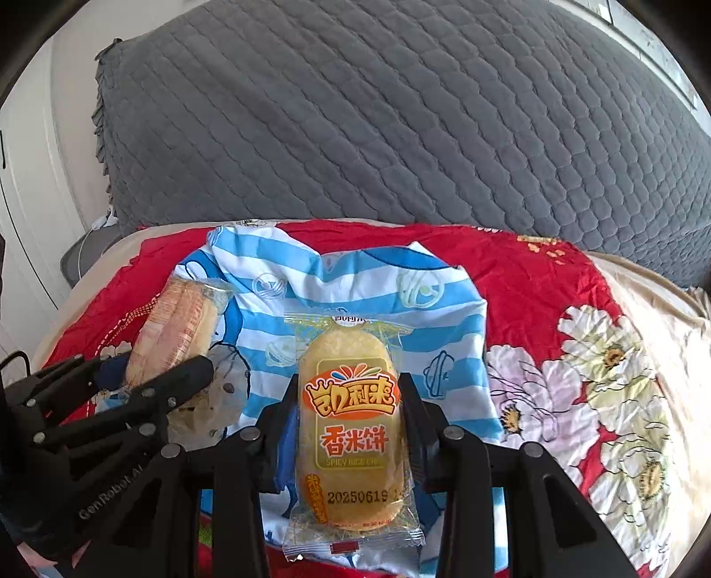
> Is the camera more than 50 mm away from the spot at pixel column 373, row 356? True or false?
true
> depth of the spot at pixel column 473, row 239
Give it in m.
0.344 m
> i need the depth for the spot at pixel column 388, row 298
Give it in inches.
9.0 in
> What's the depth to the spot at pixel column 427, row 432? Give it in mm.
77 mm
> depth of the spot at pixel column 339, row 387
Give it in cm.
9.8 cm
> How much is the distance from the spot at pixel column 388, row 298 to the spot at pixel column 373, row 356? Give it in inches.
5.0 in
